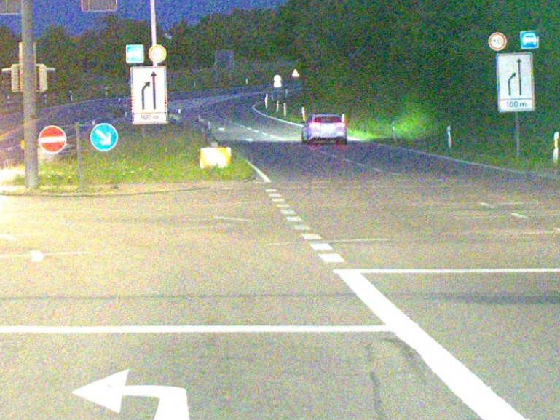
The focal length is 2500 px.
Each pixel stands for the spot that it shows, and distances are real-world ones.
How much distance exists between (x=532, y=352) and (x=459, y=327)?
7.53ft

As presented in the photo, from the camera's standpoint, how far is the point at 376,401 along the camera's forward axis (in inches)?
584

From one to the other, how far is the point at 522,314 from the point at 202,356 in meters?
4.67

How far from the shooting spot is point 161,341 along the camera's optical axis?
61.8 ft

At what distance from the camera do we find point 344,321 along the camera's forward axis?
2056 centimetres

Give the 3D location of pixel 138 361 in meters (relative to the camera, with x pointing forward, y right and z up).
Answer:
(17.13, -0.97, -1.03)

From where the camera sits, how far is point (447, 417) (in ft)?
45.4

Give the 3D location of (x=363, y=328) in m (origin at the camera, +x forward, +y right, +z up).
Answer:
(19.72, 0.65, -0.93)

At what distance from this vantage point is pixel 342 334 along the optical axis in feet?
63.4

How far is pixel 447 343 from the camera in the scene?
60.3ft

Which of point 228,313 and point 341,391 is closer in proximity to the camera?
point 341,391

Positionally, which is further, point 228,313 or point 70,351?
point 228,313

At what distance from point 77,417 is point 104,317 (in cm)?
733

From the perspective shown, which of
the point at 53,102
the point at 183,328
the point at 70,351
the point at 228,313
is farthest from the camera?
the point at 53,102

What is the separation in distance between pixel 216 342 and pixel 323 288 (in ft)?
20.6

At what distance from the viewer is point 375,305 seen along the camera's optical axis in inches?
877

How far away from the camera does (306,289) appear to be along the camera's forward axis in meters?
24.3

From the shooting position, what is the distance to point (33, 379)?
52.2ft

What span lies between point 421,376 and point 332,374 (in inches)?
24.8

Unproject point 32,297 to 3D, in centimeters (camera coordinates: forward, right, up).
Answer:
(2323, -231, -81)

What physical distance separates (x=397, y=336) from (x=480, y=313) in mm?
2602

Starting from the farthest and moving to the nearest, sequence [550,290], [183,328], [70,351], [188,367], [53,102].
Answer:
[53,102], [550,290], [183,328], [70,351], [188,367]

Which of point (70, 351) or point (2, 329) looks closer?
point (70, 351)
